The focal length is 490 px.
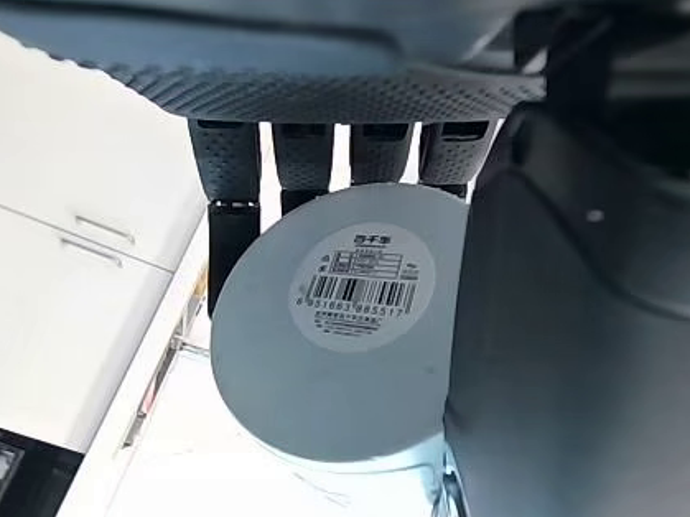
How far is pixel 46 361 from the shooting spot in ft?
3.226

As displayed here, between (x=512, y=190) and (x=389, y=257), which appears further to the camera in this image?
(x=389, y=257)

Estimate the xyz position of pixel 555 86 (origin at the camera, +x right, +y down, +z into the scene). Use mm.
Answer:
(21, -17, 50)

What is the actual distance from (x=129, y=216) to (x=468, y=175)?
111.6cm

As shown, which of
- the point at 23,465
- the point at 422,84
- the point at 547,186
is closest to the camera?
the point at 547,186

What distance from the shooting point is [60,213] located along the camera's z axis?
1075 millimetres

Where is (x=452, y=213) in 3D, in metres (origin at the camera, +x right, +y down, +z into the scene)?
(0.024, -0.010, 0.110)

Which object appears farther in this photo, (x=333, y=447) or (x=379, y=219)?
(x=379, y=219)

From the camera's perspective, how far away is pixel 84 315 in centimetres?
103.0

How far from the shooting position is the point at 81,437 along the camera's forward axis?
37.84 inches

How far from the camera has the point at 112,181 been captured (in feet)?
3.712

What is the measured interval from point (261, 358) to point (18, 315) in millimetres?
1102

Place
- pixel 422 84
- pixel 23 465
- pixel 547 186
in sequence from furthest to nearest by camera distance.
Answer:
pixel 23 465 > pixel 422 84 > pixel 547 186

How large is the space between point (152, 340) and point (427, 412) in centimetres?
103.6

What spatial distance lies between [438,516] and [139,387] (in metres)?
1.025

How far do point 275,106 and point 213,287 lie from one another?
61 mm

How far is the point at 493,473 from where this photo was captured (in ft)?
0.207

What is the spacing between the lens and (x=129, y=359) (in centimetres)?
101.9

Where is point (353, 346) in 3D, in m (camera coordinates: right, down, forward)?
(0.002, 0.018, 0.099)

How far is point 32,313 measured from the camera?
1001mm

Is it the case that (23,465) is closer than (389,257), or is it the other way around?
(389,257)

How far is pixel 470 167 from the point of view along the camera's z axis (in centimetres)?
13.5

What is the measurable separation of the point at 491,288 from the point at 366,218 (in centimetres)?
6.0
